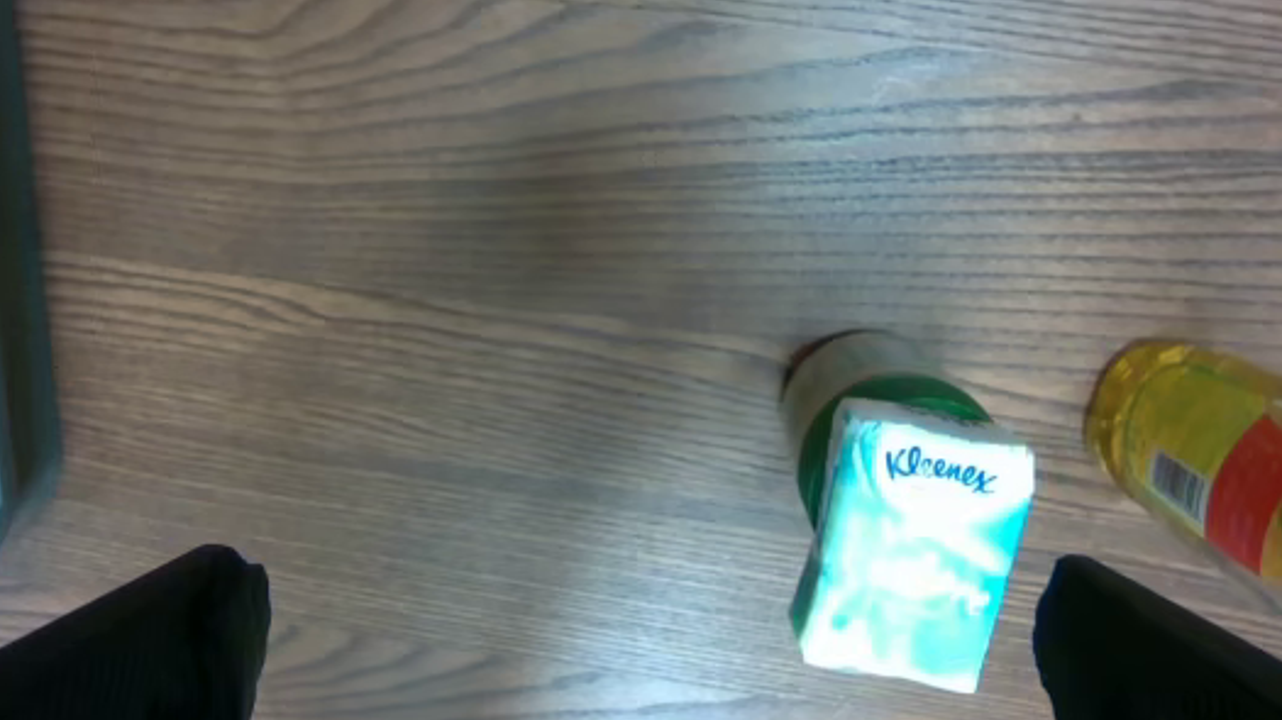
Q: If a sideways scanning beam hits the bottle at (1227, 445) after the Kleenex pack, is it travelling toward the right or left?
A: right
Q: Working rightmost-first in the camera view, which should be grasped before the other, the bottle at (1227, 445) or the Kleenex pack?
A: the bottle
